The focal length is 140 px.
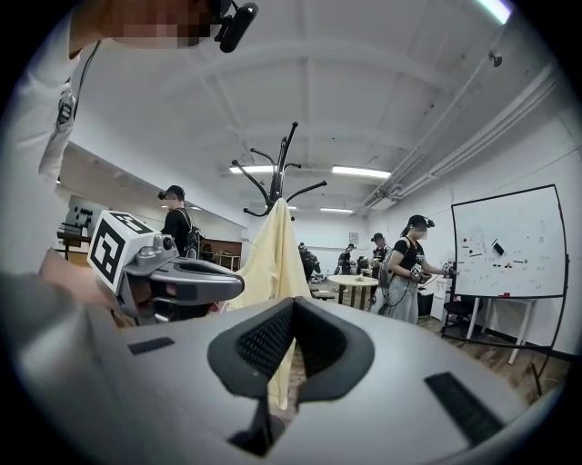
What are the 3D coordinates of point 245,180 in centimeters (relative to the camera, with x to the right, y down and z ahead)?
(-169.7, -176.1, 435.8)

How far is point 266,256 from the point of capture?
358 mm

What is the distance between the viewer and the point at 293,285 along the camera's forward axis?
344mm

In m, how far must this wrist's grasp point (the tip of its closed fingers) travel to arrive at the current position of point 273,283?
0.249

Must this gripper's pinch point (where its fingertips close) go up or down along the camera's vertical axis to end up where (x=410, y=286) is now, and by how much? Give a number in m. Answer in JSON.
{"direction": "down", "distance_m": 0.509}

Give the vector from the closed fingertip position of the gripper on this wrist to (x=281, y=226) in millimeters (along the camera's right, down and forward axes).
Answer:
(-32, -69, 284)

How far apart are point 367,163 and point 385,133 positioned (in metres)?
0.997

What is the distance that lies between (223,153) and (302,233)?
13.523 ft

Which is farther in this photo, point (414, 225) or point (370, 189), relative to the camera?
point (370, 189)

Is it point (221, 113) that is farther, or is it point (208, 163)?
point (208, 163)

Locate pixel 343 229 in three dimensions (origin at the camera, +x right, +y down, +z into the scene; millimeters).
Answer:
(2055, -117, 5698)

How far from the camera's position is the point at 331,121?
2219mm

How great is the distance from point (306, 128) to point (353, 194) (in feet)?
10.024

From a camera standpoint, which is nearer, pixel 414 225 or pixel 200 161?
pixel 414 225

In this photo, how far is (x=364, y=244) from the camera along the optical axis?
18.100 ft

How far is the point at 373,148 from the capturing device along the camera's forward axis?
8.674 ft

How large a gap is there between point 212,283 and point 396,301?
5.494ft

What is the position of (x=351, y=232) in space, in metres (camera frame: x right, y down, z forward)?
(2.402, 0.038, 5.635)

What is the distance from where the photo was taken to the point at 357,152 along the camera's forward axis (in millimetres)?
2861

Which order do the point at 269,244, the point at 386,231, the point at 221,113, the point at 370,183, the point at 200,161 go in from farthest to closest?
1. the point at 386,231
2. the point at 370,183
3. the point at 200,161
4. the point at 221,113
5. the point at 269,244

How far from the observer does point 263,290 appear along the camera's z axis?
338mm

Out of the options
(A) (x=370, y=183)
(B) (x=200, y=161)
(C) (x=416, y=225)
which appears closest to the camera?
(C) (x=416, y=225)

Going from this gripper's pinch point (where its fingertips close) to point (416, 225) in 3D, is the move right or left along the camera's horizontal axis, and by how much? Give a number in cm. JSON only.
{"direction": "right", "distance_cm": 124.6}

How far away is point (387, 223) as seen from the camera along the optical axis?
168.25 inches

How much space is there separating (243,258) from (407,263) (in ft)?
20.066

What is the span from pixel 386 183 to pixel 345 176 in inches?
46.88

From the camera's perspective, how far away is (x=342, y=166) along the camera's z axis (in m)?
2.419
